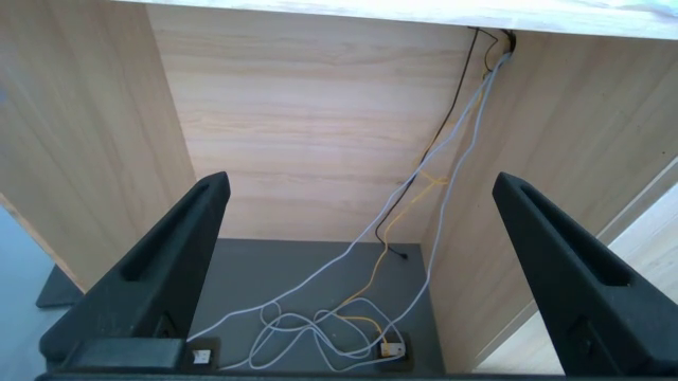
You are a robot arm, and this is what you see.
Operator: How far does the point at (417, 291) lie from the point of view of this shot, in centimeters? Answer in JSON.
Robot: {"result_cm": 116.5}
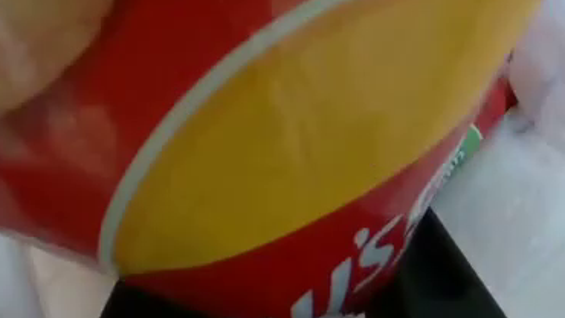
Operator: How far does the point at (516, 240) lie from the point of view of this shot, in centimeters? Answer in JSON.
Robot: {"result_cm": 16.0}
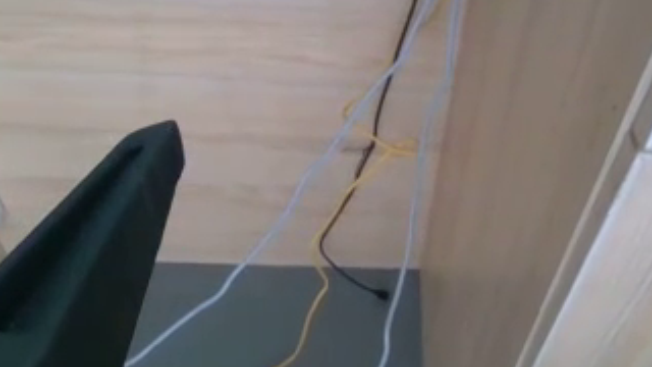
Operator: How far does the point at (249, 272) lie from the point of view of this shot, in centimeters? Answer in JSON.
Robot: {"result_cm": 123.0}
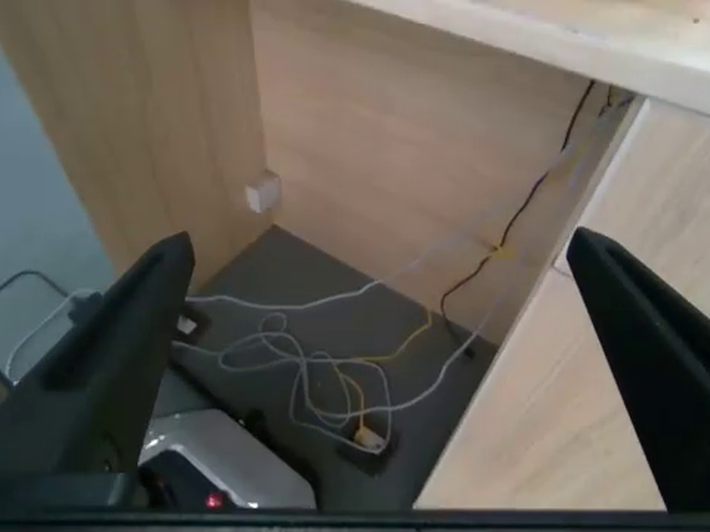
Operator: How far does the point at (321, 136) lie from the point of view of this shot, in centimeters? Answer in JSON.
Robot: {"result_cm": 112.5}
